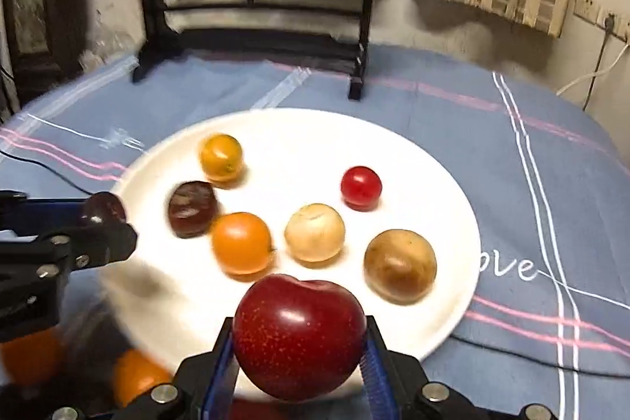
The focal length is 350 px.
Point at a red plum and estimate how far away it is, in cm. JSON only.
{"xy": [299, 336], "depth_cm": 9.2}
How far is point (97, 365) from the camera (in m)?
0.17
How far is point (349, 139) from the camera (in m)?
0.30
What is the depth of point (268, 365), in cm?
9.3
